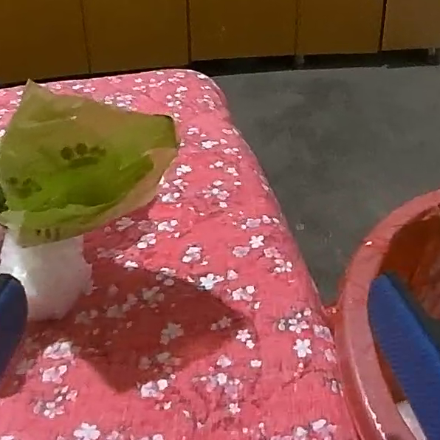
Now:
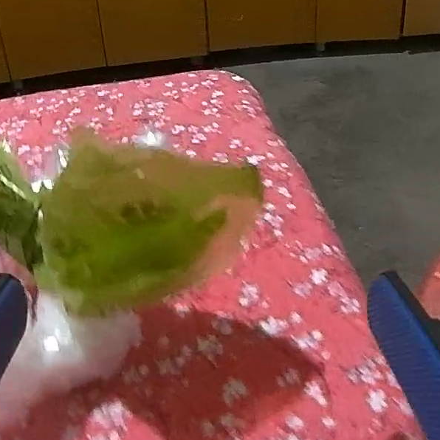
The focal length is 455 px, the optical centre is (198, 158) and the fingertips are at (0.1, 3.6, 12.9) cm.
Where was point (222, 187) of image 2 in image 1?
[149, 138]
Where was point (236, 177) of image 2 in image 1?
[159, 126]
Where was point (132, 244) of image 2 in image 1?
[71, 182]
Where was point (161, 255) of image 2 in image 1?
[94, 191]
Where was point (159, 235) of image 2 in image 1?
[92, 174]
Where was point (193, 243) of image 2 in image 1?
[122, 184]
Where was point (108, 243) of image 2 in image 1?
[52, 180]
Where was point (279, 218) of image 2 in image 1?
[225, 192]
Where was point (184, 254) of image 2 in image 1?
[114, 192]
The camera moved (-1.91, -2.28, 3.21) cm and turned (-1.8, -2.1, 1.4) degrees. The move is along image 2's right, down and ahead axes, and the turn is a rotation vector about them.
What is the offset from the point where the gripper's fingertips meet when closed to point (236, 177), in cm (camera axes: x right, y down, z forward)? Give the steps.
Match in image 1: (159, 126)
Lens distortion: small
With the camera's turn undone = (159, 126) rotated by (1.8, 2.1, -1.4) degrees = (175, 112)
Parallax in y = 112 − 177 = -65 px
Pixels from centre = 112 − 158 = -46 px
Depth = (focal length × move down − pixels from centre × move ahead) ÷ parallax = (455 × (-2.28) − (-46) × 3.21) ÷ (-65) = (-1037.4 − (-147.66)) ÷ (-65) = -889.74 ÷ (-65) = 13.7 cm
Right of the camera = (x − centre x) × depth ÷ focal length = (236 − 198) × 13.7 ÷ 455 = 1.1 cm
Down from the camera = (y − centre y) × depth ÷ focal length = (177 − 158) × 13.7 ÷ 455 = 0.6 cm
From the fingertips = (right, down, depth) − fingertips = (1.1, 0.6, 13.7) − (0.1, 3.6, 12.9) = (1.0, -3.0, 0.8) cm
Between the fingers? no
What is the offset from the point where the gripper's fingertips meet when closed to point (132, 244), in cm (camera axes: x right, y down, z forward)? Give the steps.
Match in image 1: (71, 182)
Lens distortion: small
With the camera's turn undone = (71, 182) rotated by (1.8, 2.1, -1.4) degrees = (89, 170)
Parallax in y = 170 − 244 = -74 px
Pixels from centre = 170 − 158 = 12 px
Depth = (focal length × move down − pixels from centre × move ahead) ÷ parallax = (455 × (-2.28) − 12 × 3.21) ÷ (-74) = (-1037.4 − 38.52) ÷ (-74) = -1075.92 ÷ (-74) = 14.5 cm
Right of the camera = (x − centre x) × depth ÷ focal length = (132 − 198) × 14.5 ÷ 455 = -2.1 cm
Down from the camera = (y − centre y) × depth ÷ focal length = (244 − 158) × 14.5 ÷ 455 = 2.7 cm
From the fingertips = (right, down, depth) − fingertips = (-2.1, 2.7, 14.5) − (0.1, 3.6, 12.9) = (-2.2, -0.9, 1.6) cm
Between the fingers? no
